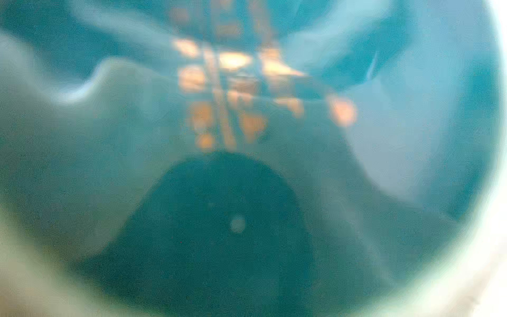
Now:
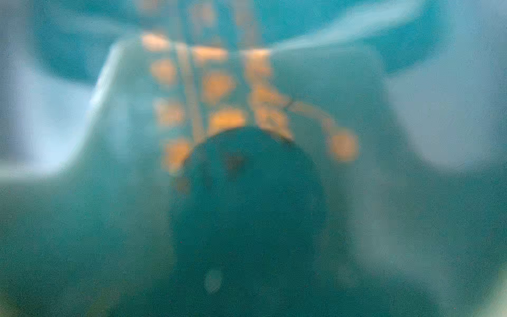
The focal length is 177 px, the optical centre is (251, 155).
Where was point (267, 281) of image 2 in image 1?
on the gripper
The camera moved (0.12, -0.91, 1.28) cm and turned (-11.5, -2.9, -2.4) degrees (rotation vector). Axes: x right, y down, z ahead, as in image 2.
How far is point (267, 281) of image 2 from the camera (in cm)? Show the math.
Match in image 1: it moves with the camera, so can't triangulate
Depth ≈ 7.1 cm
